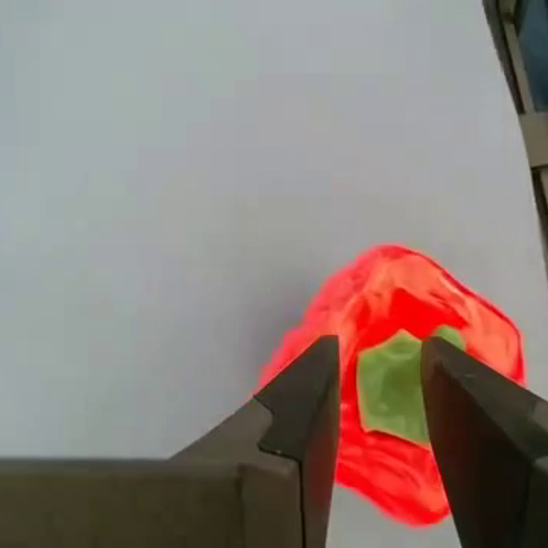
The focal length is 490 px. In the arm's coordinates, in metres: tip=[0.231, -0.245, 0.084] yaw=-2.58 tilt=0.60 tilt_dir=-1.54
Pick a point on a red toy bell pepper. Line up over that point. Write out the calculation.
Red toy bell pepper: pixel (401, 379)
Spot straight below the gripper: (358, 364)
Gap right in the picture ≈ 0.010 m
Gap up in the picture ≈ -0.004 m
Picture right, in the arm's axes = (cos(yaw), sin(yaw)) = (cos(-2.58), sin(-2.58)) = (-0.846, -0.533)
Picture up, in the arm's axes = (-sin(yaw), cos(yaw)) = (0.533, -0.846)
Move = gap right · picture right + gap up · picture up = 0.010 · (-0.846, -0.533) + (-0.004) · (0.533, -0.846) = (-0.011, -0.002) m
Target = tip + move = (0.231, -0.245) + (-0.011, -0.002) = (0.220, -0.247) m
Distance to move = √((-0.011)² + (-0.002)²) = 0.011 m
Lined up already (within 0.02 m)? 0.011 < 0.02, so yes
